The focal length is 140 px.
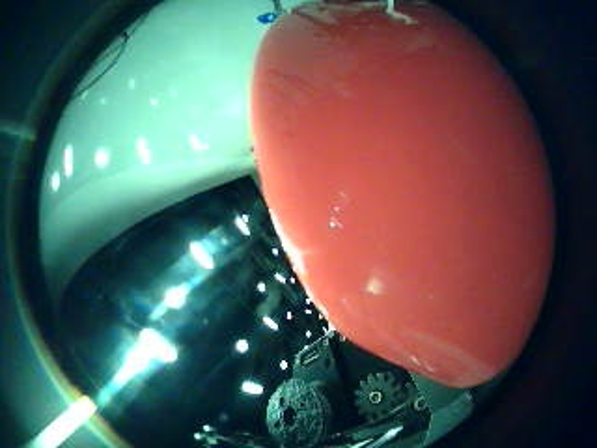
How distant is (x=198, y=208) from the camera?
335.4cm

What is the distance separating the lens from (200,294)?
2536mm

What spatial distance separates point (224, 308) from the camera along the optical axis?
2826 millimetres
